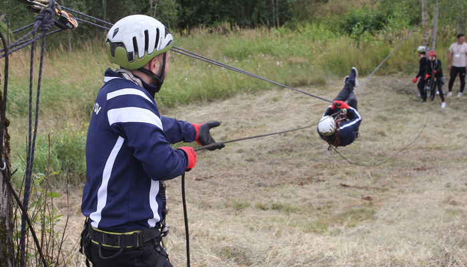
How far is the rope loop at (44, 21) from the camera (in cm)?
188.0
